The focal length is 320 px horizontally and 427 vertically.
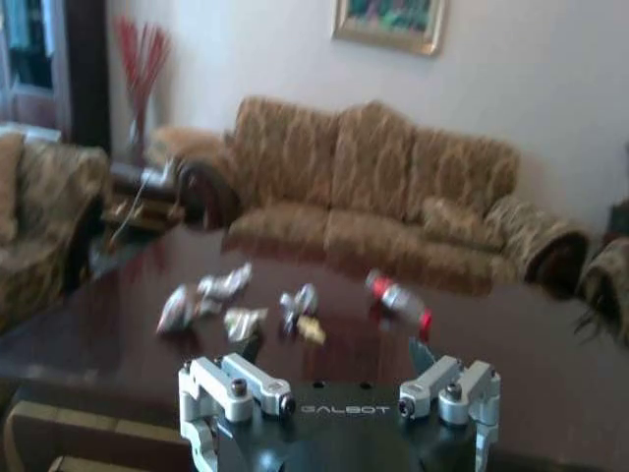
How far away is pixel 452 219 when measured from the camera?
6.208 ft

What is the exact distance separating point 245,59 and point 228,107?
1.016 feet

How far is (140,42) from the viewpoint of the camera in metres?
2.426

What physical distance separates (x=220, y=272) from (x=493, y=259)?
4.929 feet

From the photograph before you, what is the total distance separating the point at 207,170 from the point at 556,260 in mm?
1922

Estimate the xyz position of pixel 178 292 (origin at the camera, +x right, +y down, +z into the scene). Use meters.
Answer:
(-0.315, 0.092, 0.716)

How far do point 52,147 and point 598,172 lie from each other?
3430 mm

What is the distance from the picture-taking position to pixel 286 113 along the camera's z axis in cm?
228.0

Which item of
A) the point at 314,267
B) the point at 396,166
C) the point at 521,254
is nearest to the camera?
the point at 314,267

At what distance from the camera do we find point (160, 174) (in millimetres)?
1901

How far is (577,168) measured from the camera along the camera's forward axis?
243.5 centimetres

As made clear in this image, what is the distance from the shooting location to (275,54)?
246.8cm

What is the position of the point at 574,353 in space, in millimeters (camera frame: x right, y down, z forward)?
(712, 242, 879)

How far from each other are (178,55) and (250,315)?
234.9 cm

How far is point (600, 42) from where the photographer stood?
89.73 inches

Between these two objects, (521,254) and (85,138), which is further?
(85,138)

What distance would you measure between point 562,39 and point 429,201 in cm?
135.2

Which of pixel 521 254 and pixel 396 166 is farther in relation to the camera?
pixel 396 166

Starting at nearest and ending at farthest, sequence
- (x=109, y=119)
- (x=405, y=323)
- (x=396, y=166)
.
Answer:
(x=405, y=323) → (x=396, y=166) → (x=109, y=119)

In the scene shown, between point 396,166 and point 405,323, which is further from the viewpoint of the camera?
point 396,166

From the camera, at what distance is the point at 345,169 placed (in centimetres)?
227.2

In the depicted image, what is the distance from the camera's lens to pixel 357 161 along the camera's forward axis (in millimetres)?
2261

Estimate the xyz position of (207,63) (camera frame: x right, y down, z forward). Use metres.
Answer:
(-0.875, -1.032, 2.518)
